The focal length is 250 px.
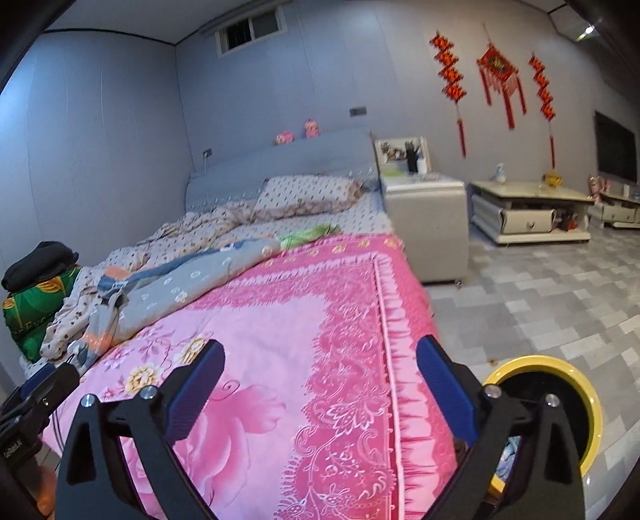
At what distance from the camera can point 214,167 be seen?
91.79 inches

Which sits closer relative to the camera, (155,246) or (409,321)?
(409,321)

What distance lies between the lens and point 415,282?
1.849ft

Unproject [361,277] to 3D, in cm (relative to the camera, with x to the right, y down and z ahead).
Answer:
(10.3, 1.0, 59.9)

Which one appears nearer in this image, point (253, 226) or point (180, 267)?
point (180, 267)

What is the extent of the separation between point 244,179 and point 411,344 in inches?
87.93

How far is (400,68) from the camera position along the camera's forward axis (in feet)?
5.39

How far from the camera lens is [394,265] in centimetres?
62.9

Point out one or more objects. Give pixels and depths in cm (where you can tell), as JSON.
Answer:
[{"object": "low table", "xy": [527, 208]}, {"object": "grey tiled floor", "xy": [539, 300]}, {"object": "yellow-rimmed trash bin", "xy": [576, 376]}, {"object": "white nightstand", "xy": [428, 216], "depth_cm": 118.8}]

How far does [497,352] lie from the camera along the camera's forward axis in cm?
82.0

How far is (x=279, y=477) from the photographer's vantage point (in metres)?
0.21

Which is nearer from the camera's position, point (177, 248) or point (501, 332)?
point (501, 332)

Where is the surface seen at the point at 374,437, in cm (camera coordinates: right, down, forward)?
(6.3, 19.0, 23.2)

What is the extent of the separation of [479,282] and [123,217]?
2736 millimetres

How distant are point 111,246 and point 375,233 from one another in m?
1.96

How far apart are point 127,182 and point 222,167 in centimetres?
103.2

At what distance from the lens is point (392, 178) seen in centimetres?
155.2

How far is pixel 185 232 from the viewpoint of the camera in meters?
1.72
